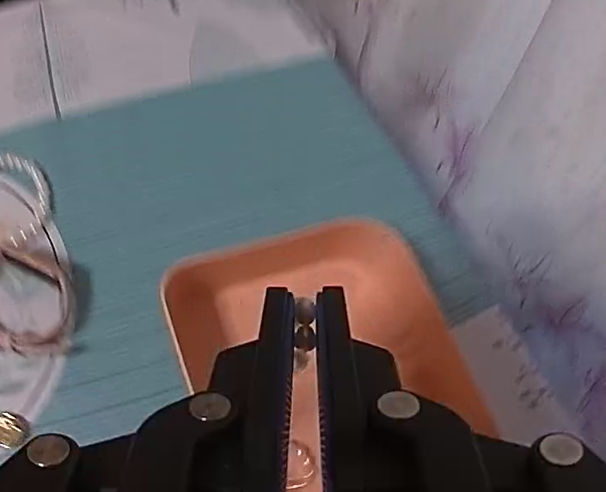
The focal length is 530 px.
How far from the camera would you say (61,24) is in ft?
1.251

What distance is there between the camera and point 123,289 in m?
0.293

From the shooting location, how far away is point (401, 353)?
11.69 inches

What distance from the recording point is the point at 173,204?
1.060 ft

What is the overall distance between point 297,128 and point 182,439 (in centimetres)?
31.1

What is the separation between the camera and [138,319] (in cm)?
28.7

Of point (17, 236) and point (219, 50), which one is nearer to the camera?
point (17, 236)

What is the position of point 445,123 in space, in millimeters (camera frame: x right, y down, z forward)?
(165, -138, 581)

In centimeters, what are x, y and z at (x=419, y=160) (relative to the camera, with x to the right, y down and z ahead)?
(14.5, -10.4, 63.6)

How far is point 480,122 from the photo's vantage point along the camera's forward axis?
52.9cm

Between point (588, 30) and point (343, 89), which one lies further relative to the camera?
point (343, 89)

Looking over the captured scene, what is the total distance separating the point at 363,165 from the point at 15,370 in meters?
0.258

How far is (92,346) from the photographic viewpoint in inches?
10.84

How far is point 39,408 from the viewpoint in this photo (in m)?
0.254

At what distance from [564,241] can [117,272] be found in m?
0.341

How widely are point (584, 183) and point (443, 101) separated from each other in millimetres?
257

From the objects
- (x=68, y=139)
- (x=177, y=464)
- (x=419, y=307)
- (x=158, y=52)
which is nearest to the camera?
(x=177, y=464)

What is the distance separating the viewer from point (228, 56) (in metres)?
0.388

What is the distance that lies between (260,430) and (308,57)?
366 mm

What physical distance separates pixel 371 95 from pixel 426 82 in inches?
2.56

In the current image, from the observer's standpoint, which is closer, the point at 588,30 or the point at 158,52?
the point at 588,30

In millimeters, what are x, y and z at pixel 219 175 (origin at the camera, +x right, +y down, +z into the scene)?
(-54, -46, 338)

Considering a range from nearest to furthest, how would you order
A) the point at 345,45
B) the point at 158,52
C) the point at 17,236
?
the point at 17,236 → the point at 158,52 → the point at 345,45
